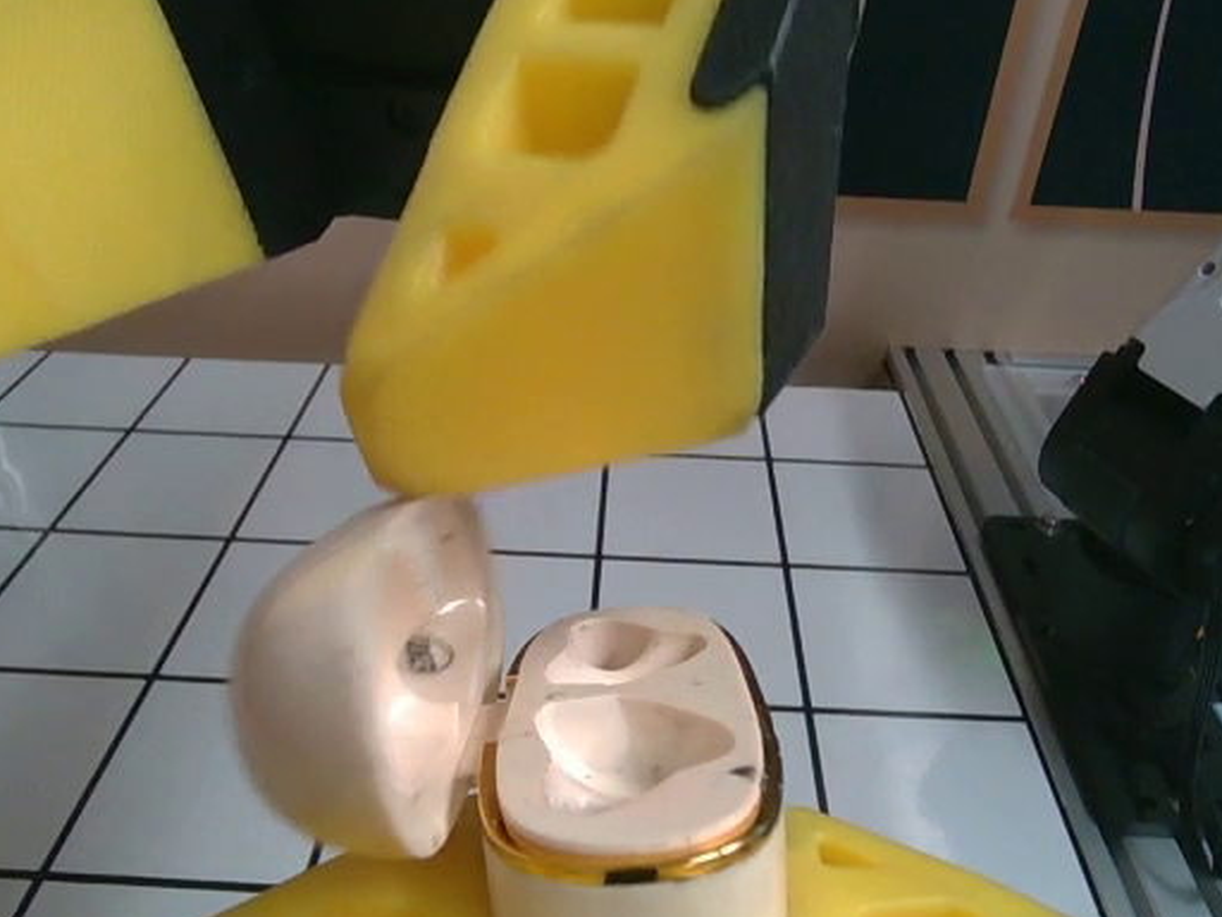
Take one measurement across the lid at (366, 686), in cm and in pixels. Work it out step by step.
Actual size ~ 2.7 cm
Endpoints: (366, 512), (366, 853)
Size in the image = 853 - 512 = 341 px
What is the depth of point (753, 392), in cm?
8.9
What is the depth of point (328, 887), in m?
0.071
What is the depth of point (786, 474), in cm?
57.4
